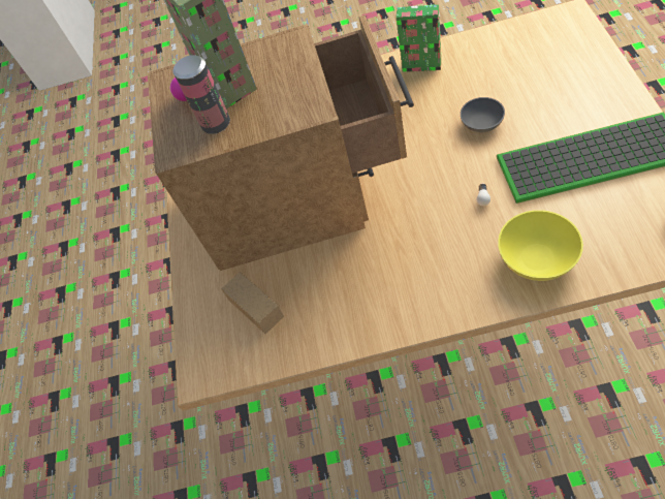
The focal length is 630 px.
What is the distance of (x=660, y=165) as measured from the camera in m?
1.270

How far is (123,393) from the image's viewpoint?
208.8 cm

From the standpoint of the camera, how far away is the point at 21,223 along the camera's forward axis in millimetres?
2600

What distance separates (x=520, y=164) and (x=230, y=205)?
61.1 centimetres

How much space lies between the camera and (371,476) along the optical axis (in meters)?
1.796

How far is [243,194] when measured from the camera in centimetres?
116.4

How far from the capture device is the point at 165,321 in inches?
86.99

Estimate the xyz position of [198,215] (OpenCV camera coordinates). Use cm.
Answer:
(-25.1, -6.4, 118.3)

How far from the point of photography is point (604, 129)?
1.334 meters

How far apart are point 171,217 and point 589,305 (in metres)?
0.905

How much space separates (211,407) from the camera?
200.2 centimetres

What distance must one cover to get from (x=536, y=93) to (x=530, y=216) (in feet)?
1.236

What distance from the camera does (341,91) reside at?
52.12 inches

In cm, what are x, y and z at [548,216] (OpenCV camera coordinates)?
(41.5, -6.3, 121.3)

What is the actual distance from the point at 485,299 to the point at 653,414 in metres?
0.895

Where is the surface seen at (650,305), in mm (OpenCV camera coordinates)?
(965, 170, 1918)
